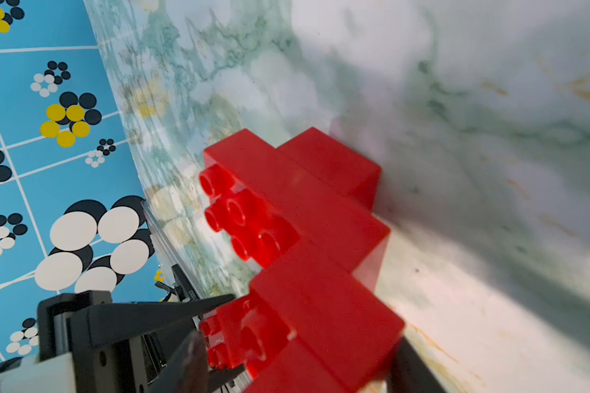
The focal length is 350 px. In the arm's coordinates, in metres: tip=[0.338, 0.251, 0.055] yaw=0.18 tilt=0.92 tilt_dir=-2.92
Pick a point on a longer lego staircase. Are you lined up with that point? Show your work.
Longer lego staircase: pixel (312, 218)
Going straight down, the gripper lands at: (399, 267)
Error right in the picture ≈ -0.013 m
Error up in the picture ≈ 0.026 m
Picture right, in the arm's axes = (cos(yaw), sin(yaw)) = (cos(0.18), sin(0.18)) = (0.984, 0.179)
Picture up, in the arm's axes = (-sin(yaw), cos(yaw)) = (-0.179, 0.984)
Move = error right · picture right + error up · picture up = -0.013 · (0.984, 0.179) + 0.026 · (-0.179, 0.984) = (-0.017, 0.023) m
Target = tip + move = (0.338, 0.251) + (-0.017, 0.023) = (0.321, 0.274) m
Distance to move = √((-0.017)² + 0.023²) = 0.029 m
Lined up (within 0.02 m)? 0.029 ≥ 0.02, so no
